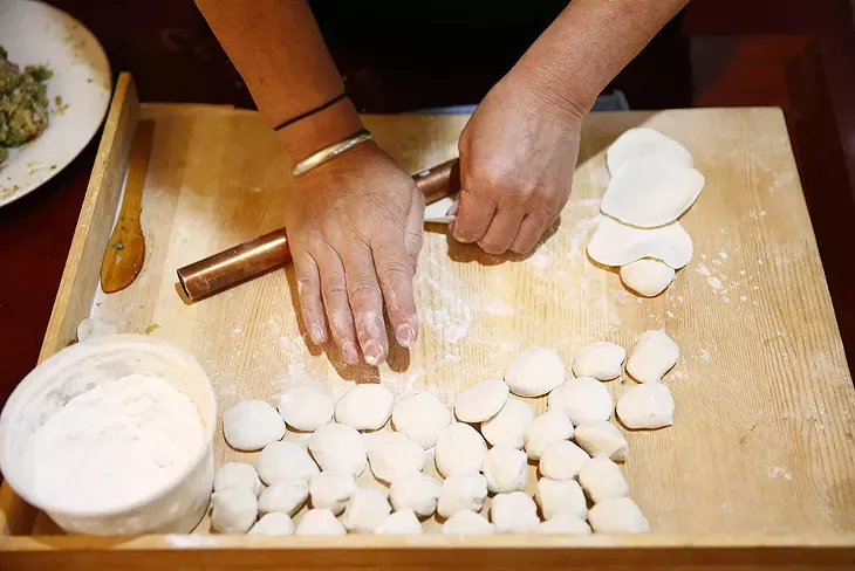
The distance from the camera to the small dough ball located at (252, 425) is 94.4 cm.
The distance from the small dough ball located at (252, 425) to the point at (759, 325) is 42.0 cm.
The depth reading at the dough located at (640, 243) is 104.9 cm.
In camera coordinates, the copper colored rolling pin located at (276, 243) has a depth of 102.7 cm.
